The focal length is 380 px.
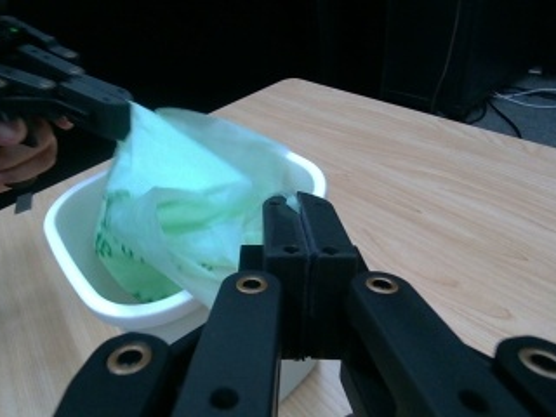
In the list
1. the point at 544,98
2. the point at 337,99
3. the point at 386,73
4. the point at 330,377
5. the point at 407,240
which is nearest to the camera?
the point at 330,377

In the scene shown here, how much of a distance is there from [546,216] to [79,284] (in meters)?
0.40

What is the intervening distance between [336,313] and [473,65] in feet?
5.44

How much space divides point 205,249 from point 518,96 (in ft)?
6.83

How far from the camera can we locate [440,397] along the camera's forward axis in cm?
4.8

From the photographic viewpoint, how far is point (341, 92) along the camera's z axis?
2.156ft

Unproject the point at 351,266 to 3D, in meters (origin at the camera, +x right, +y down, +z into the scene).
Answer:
(0.015, 0.012, 0.079)

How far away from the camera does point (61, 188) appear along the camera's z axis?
52.7 cm

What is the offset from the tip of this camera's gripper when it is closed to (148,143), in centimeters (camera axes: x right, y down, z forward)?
(-6.4, -3.8, 6.5)

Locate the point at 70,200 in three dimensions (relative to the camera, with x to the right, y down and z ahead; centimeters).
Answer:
(-11.7, -0.4, 20.6)

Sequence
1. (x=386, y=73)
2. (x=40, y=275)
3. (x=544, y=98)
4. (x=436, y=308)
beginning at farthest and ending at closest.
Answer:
(x=544, y=98)
(x=386, y=73)
(x=40, y=275)
(x=436, y=308)

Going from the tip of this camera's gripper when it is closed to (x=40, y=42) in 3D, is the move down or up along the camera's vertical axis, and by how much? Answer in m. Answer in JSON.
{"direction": "up", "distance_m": 0.109}

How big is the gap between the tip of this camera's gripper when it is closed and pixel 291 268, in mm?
33

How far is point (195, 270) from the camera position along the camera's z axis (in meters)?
0.14

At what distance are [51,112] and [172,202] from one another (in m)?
0.10

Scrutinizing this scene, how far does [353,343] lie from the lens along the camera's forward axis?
78 mm

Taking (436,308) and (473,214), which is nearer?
(436,308)

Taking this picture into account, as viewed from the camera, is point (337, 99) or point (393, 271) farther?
point (337, 99)

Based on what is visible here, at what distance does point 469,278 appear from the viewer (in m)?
0.32

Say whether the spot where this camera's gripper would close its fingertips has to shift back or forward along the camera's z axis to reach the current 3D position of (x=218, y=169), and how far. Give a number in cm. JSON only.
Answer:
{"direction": "forward", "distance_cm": 5.1}

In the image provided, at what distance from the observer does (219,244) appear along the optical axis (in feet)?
0.44

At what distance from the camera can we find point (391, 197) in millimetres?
416

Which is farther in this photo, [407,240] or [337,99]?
[337,99]

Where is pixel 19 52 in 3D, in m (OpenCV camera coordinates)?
(-0.154, -0.093, 0.215)

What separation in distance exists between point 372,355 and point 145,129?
0.520 feet

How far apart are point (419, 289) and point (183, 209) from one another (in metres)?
0.24

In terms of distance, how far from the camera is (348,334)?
0.261 ft
